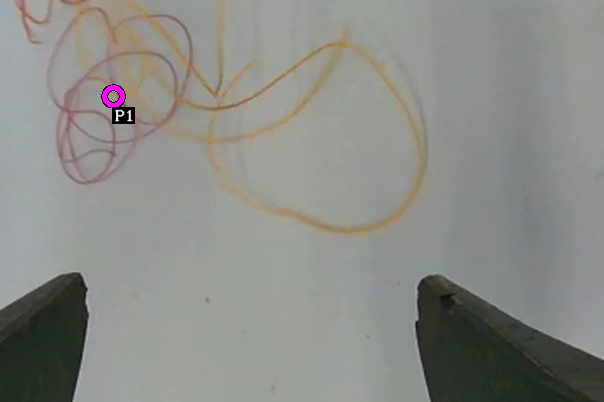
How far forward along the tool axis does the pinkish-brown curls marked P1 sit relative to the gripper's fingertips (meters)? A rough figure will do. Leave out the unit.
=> 0.34
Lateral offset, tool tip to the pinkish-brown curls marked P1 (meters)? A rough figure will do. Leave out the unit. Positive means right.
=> -0.12
